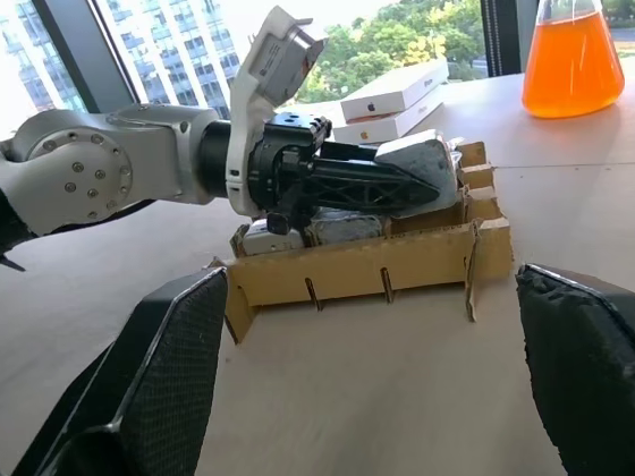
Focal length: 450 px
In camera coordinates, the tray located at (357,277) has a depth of 25.8 centimetres.
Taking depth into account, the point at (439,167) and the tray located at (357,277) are 7.6 centimetres apart.
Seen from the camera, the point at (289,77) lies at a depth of 23.9 centimetres.
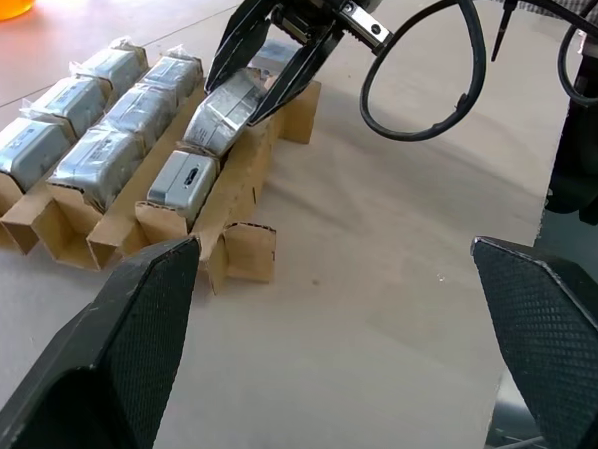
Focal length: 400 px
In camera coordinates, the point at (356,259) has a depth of 22.7 centimetres.
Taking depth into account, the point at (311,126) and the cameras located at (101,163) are 14.7 centimetres apart.
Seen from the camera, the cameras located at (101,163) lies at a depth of 19.6 centimetres.
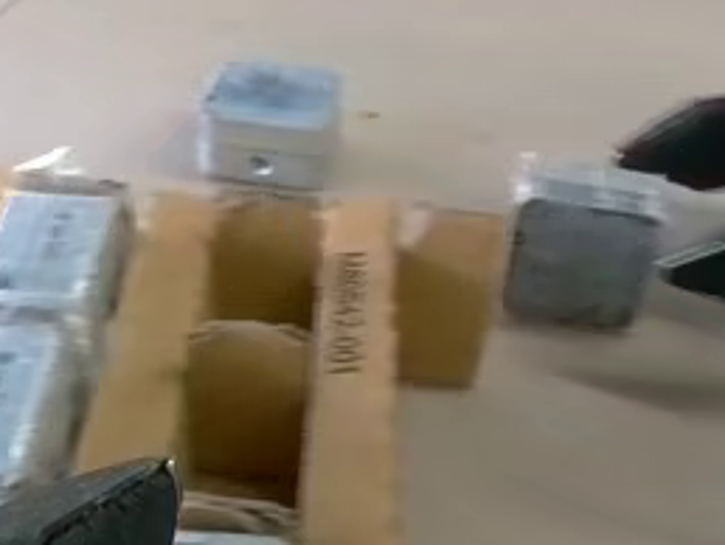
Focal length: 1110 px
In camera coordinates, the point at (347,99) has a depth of 38.9 centimetres.
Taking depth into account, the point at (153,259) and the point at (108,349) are 3.2 centimetres apart.
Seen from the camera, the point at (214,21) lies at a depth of 42.6 centimetres.
